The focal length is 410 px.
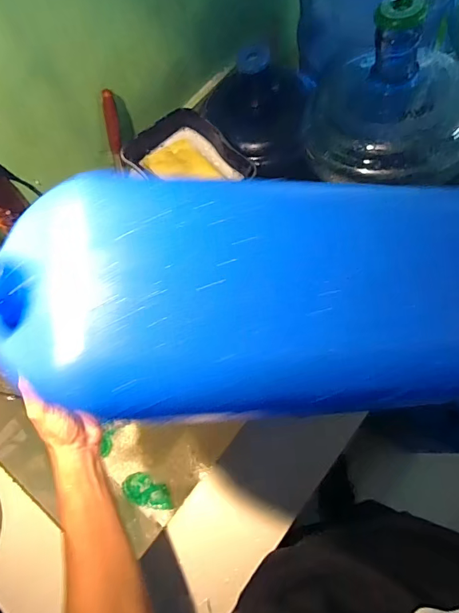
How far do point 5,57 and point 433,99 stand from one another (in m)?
0.553

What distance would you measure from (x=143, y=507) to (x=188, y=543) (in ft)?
1.270

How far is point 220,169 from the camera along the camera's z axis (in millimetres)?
739

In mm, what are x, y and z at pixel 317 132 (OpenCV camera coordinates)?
(129, -255, 601)

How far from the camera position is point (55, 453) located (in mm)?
429

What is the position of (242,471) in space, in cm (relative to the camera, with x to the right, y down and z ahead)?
(2.1, 25.7, 63.9)

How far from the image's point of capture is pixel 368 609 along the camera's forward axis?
0.912 ft

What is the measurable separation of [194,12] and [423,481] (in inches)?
66.64

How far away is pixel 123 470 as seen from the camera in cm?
96.3

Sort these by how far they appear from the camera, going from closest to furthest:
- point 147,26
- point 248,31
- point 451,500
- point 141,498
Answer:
point 147,26 → point 248,31 → point 141,498 → point 451,500

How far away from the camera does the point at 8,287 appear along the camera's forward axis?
242mm

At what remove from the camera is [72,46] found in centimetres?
56.9

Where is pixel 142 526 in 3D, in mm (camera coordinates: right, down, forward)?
(-198, 497, 926)

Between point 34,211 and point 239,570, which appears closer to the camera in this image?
point 34,211

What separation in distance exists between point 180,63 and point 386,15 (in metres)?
0.414

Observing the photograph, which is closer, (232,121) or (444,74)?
(444,74)

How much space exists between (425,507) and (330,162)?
5.008 ft

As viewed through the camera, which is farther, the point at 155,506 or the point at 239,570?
the point at 155,506

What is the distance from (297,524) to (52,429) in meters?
0.371

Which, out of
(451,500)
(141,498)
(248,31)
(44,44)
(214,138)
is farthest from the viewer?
(451,500)

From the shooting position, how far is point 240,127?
78.7 centimetres

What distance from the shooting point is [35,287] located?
0.245m

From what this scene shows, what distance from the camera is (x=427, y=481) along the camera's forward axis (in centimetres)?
158.5
